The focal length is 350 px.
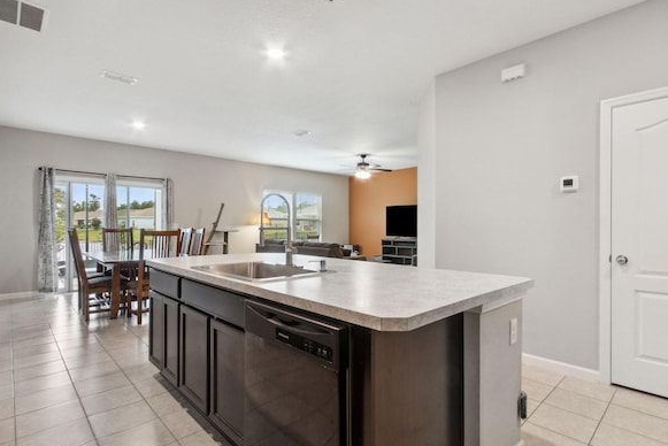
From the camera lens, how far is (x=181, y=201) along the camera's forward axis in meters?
7.26

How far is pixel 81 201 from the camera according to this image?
6.25 metres

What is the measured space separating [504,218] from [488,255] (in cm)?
36

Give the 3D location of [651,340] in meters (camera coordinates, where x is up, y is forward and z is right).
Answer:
(-0.80, 2.31, 2.16)

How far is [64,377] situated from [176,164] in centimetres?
521

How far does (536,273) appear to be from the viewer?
2.83 metres

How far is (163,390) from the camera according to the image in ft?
8.14

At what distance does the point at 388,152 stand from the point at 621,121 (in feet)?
15.9

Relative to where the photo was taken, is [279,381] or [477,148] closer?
[279,381]

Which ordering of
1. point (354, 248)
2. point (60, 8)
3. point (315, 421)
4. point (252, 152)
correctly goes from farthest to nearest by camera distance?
1. point (354, 248)
2. point (252, 152)
3. point (60, 8)
4. point (315, 421)

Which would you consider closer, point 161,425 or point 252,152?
point 161,425

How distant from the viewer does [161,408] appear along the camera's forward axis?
2.23 meters

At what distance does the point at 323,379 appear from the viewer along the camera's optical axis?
1.14m

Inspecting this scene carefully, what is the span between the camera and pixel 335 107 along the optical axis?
461 cm

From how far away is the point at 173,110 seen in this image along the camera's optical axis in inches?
187

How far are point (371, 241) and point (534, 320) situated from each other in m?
6.85

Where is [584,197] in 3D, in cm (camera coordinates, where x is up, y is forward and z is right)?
(19, 260, 190)

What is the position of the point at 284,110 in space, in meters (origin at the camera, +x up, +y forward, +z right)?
(1.49, 4.74, -0.65)

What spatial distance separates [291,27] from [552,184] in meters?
2.41

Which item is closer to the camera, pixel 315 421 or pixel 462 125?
pixel 315 421

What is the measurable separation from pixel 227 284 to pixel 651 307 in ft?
9.07

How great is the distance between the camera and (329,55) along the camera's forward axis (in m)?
3.24

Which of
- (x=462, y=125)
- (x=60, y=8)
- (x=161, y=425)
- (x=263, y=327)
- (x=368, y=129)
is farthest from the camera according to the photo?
(x=368, y=129)
